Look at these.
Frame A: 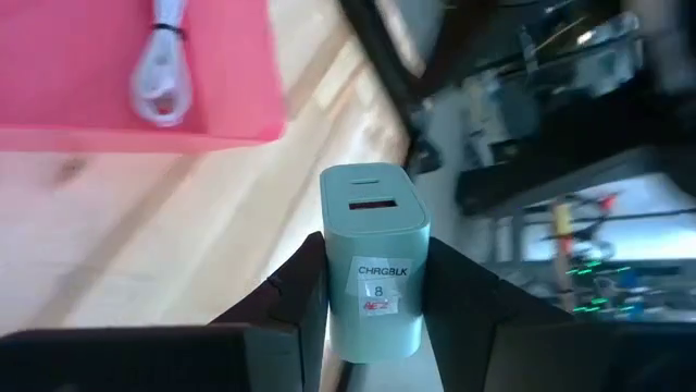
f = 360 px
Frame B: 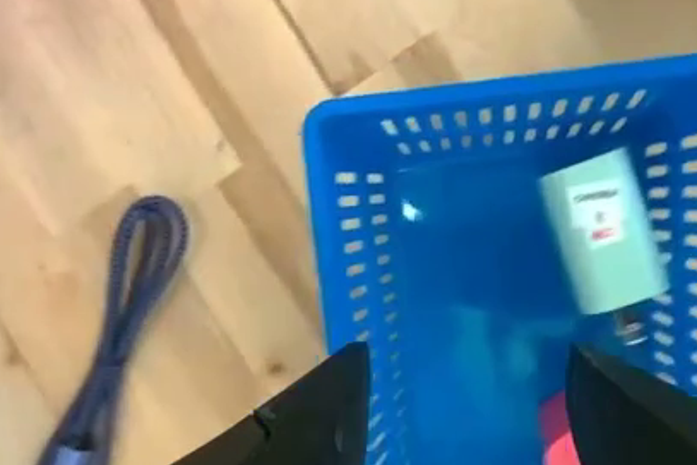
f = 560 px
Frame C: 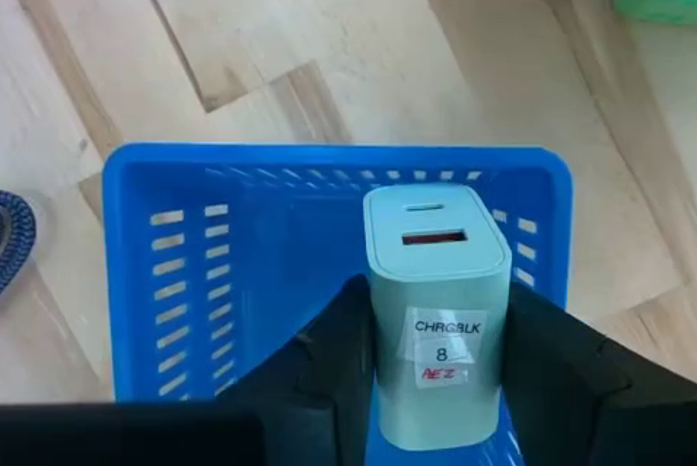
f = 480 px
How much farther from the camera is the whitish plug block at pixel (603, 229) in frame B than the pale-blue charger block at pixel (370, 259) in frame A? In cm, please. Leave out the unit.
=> 7.3
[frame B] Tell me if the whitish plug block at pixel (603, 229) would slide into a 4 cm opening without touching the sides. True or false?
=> true
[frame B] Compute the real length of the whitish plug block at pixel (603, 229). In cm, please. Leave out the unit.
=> 4.3
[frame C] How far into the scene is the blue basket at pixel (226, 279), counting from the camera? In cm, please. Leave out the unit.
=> 16.0
